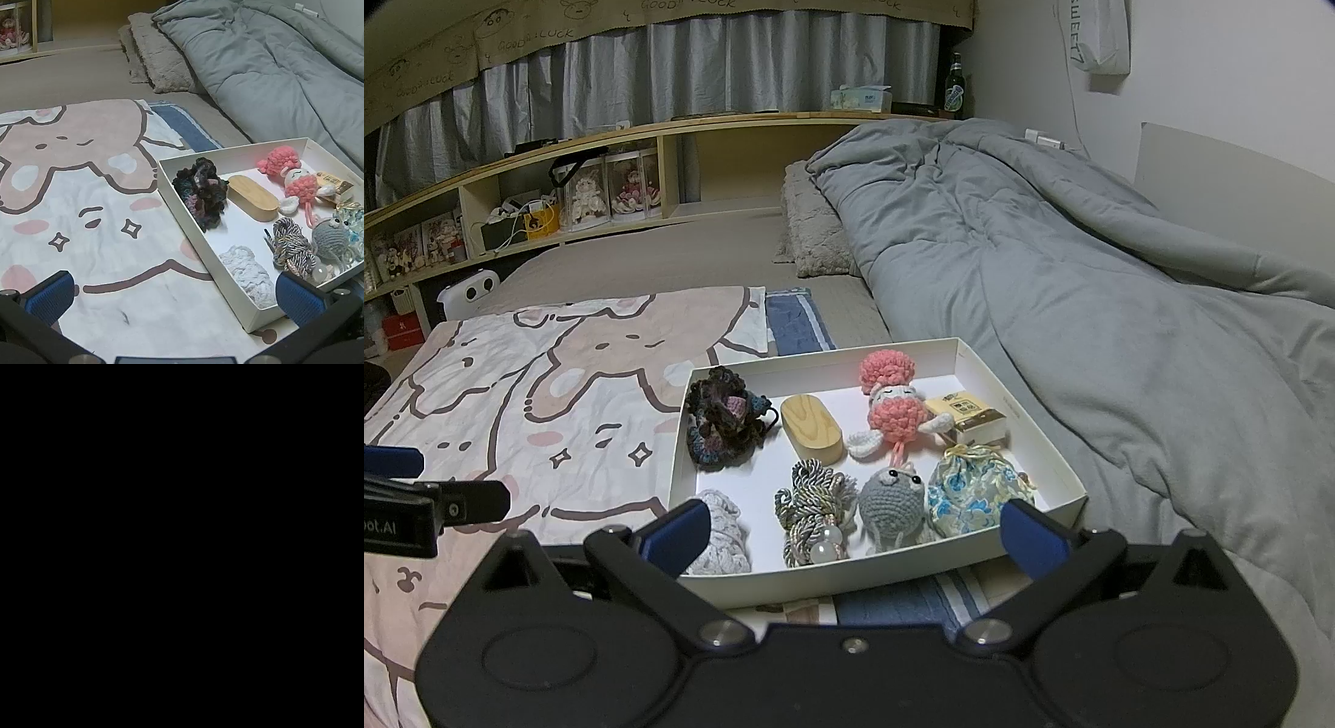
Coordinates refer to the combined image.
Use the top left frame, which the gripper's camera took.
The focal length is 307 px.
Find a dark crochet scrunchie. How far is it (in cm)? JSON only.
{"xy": [203, 190], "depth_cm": 39.4}
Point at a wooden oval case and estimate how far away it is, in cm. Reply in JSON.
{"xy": [252, 198], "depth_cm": 43.9}
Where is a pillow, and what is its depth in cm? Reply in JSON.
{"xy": [159, 67], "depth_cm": 86.0}
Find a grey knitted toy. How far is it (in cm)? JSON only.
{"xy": [331, 237], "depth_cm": 35.7}
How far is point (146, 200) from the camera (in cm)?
45.9
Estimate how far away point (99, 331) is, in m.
0.28
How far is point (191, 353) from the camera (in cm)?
27.7
